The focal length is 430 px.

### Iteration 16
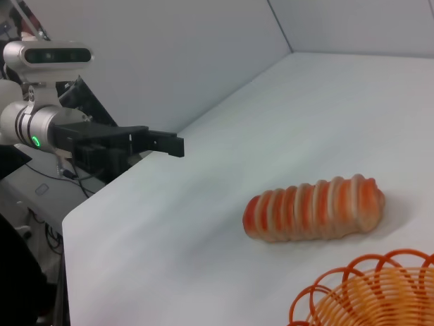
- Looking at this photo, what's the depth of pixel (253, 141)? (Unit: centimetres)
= 67.2
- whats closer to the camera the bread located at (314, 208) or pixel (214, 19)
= bread located at (314, 208)
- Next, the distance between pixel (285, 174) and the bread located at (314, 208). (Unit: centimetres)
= 15.3
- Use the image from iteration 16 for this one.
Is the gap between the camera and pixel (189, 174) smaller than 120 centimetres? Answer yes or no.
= yes
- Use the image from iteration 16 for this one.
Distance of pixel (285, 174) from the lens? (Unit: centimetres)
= 54.4

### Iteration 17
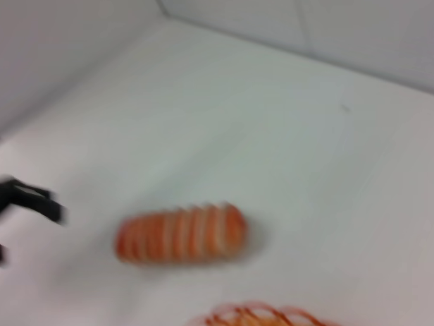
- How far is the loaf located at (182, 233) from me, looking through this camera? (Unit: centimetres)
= 40.2

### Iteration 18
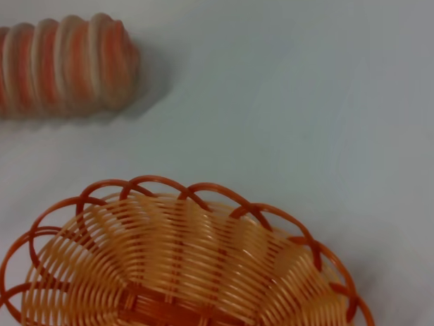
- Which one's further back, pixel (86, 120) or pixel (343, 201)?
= pixel (86, 120)
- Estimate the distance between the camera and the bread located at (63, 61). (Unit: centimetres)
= 25.7
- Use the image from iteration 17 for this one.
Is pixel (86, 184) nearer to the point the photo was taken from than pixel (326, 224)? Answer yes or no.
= no

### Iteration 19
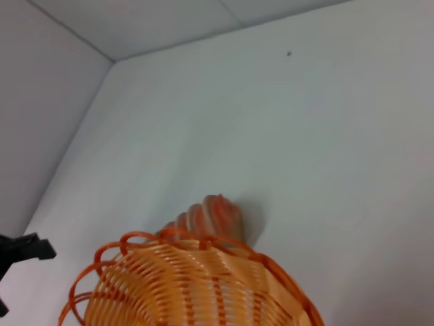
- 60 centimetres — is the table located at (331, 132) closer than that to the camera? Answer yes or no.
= yes
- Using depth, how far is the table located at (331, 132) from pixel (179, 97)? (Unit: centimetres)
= 28.8

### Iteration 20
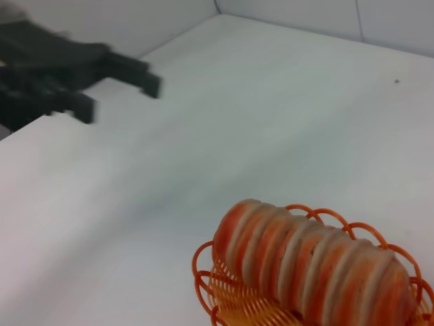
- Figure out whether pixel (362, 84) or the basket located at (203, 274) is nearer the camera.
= basket located at (203, 274)
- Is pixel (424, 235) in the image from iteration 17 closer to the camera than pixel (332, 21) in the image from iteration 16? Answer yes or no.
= yes
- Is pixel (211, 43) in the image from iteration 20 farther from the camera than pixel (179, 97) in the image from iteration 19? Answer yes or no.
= yes
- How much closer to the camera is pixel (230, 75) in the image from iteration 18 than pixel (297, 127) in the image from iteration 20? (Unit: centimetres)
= 21.4
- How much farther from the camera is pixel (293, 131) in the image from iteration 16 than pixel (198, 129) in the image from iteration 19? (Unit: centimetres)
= 9.2
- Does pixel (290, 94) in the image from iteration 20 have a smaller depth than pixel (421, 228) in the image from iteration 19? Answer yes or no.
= no
